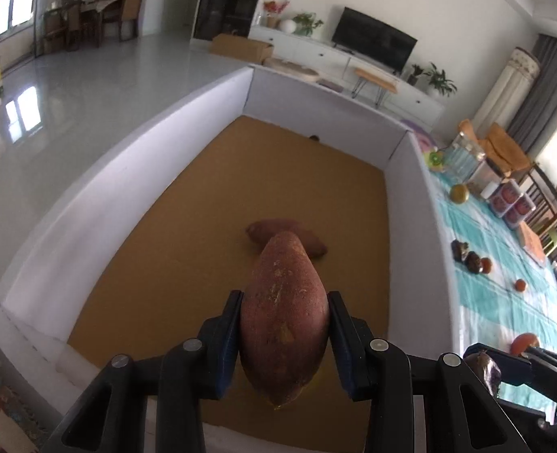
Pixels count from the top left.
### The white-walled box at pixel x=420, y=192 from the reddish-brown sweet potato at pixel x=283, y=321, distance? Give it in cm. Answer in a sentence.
In the real scene, the white-walled box at pixel x=420, y=192 and the reddish-brown sweet potato at pixel x=283, y=321 are separated by 25.9 centimeters, point to point.

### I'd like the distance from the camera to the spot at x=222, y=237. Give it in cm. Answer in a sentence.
The spot at x=222, y=237 is at a depth of 24.7 centimeters.

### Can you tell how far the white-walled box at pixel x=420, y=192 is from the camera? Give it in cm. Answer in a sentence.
The white-walled box at pixel x=420, y=192 is at a depth of 26.4 centimeters.

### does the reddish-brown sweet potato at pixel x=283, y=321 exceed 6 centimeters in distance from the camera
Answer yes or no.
yes

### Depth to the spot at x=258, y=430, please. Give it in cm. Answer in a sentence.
The range from the camera to the spot at x=258, y=430 is 14.4 centimeters.

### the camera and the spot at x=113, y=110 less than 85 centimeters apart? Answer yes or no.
no

